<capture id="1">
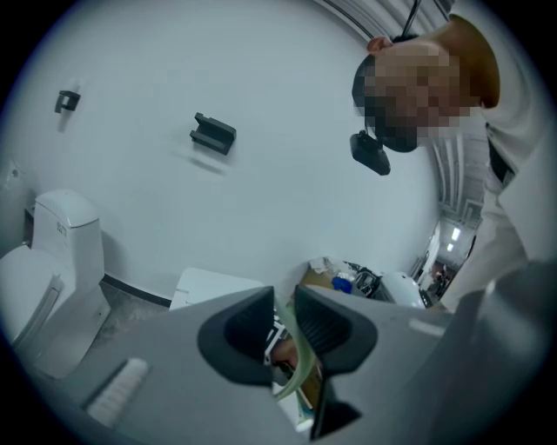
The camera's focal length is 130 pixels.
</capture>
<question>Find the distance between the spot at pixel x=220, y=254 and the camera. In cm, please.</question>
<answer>65.8 centimeters.</answer>
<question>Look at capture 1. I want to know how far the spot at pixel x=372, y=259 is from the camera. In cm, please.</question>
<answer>109.9 centimeters.</answer>
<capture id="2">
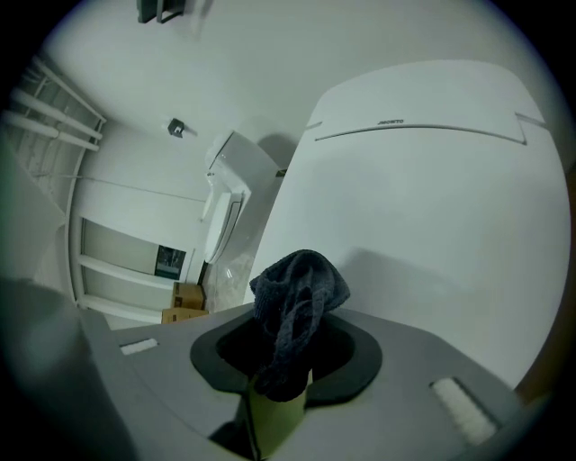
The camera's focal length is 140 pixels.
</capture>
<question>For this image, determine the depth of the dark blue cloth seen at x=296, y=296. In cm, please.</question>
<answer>8.0 centimeters.</answer>
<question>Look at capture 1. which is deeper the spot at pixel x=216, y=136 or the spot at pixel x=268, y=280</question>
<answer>The spot at pixel x=268, y=280.</answer>
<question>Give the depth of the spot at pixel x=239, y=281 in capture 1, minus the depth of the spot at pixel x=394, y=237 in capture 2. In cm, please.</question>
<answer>49.3 centimeters.</answer>
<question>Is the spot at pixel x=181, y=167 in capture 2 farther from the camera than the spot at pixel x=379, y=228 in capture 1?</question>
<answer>Yes.</answer>
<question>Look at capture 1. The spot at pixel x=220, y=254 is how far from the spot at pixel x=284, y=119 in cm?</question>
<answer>75.8 centimeters.</answer>
